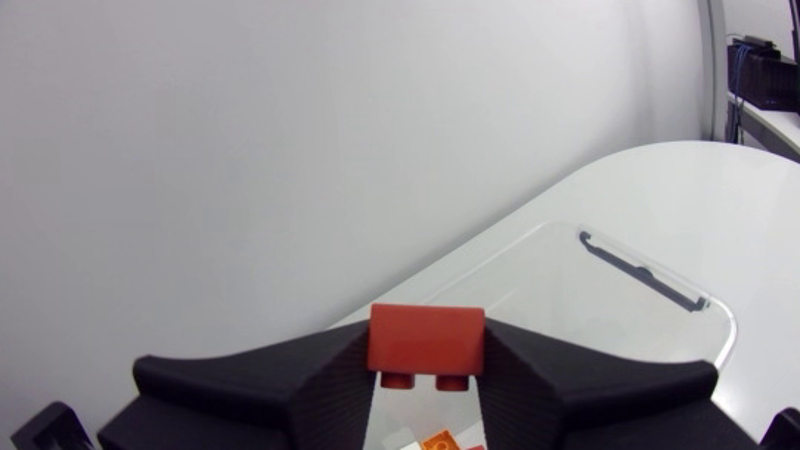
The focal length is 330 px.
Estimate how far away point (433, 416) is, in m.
0.287
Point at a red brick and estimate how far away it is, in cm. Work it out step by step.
Location: (427, 338)
Edges: (424, 373), (427, 305)
Size in pixels = sqrt((427 - 424)**2 + (373 - 305)**2) = 68 px
Real size ~ 1.9 cm
Distance from the camera = focal length * real size / size in pixels = 330 * 1.9 / 68 = 9.2 cm
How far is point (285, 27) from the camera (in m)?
0.320
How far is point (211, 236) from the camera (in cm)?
37.3
